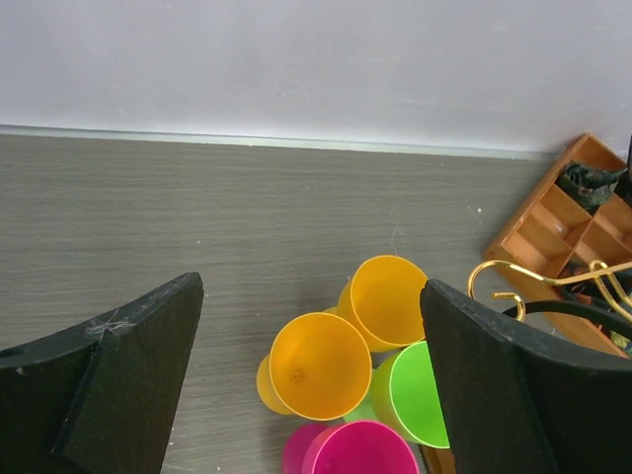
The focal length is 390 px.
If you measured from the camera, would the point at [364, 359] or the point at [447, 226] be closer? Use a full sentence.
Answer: Of the point at [364, 359] and the point at [447, 226], nearest the camera position is the point at [364, 359].
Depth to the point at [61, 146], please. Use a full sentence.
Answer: From the lens, the point at [61, 146] is about 50.6 cm away.
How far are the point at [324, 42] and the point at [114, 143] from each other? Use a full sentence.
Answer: The point at [324, 42] and the point at [114, 143] are 31.2 cm apart.
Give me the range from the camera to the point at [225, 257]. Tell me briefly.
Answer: The point at [225, 257] sits 49.5 cm from the camera.
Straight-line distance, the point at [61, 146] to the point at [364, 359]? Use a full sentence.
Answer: The distance of the point at [61, 146] from the point at [364, 359] is about 47.7 cm.
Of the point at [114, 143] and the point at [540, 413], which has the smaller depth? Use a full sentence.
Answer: Of the point at [114, 143] and the point at [540, 413], the camera is closer to the point at [540, 413].
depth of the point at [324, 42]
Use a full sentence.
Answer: By my estimate, the point at [324, 42] is 46.1 cm from the camera.
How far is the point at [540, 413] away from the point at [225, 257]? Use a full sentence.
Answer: As the crow flies, the point at [540, 413] to the point at [225, 257] is 45.2 cm.
